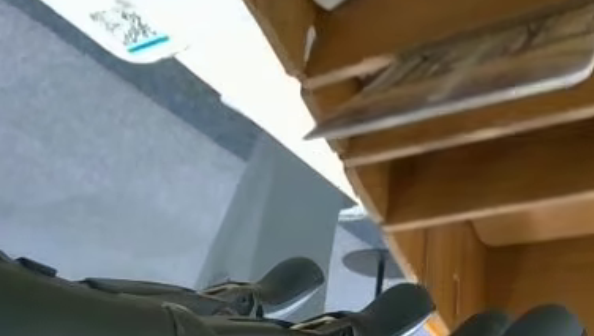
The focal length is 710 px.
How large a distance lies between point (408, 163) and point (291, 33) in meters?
0.057

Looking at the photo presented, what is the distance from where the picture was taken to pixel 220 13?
0.787 feet

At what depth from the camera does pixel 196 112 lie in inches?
67.03

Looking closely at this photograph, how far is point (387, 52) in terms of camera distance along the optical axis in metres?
0.166

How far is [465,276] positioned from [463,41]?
0.114 metres

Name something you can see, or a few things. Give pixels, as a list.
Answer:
- card (476, 65)

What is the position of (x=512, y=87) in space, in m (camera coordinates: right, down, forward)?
(0.033, -0.012, 0.106)

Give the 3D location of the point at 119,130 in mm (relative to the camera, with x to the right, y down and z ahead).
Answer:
(-439, -95, 1828)

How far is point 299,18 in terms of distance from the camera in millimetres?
180

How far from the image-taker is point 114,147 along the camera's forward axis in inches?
75.00

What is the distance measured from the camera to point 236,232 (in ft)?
4.502

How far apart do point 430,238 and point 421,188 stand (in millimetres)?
29

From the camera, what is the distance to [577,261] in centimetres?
23.7

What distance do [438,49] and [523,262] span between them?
121 millimetres

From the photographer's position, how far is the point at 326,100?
0.612ft
